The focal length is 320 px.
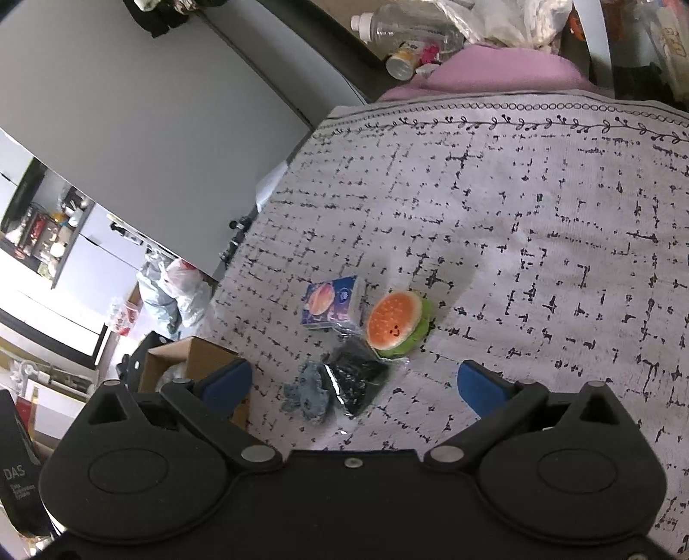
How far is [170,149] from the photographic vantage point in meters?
1.113

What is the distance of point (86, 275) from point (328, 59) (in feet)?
7.849

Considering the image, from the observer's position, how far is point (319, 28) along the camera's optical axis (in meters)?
0.497

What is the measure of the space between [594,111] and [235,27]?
1.416 metres

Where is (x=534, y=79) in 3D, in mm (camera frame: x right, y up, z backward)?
(251, 284, -327)

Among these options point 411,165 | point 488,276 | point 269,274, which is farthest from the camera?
point 269,274

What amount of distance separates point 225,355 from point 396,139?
0.358 meters

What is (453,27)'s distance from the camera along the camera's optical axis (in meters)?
0.439

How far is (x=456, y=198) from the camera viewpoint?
1.046ft

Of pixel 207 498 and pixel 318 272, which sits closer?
pixel 207 498

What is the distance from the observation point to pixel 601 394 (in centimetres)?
6.6

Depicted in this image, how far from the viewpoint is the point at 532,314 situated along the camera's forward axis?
220mm

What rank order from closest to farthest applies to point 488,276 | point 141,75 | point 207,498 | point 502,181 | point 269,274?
point 207,498, point 488,276, point 502,181, point 269,274, point 141,75

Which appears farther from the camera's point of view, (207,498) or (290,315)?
(290,315)

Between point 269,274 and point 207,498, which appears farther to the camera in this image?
point 269,274

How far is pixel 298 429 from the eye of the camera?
1.012 ft

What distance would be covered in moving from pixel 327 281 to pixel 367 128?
0.264 m

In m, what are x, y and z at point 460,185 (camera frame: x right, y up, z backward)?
(0.115, 0.105, -0.322)

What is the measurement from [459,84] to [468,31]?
11.3 centimetres

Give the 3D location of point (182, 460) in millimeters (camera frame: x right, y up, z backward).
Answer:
(-33, -34, -49)

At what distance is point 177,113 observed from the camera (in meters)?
1.078

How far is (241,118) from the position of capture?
1.288 meters

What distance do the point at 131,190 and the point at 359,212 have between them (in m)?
1.165
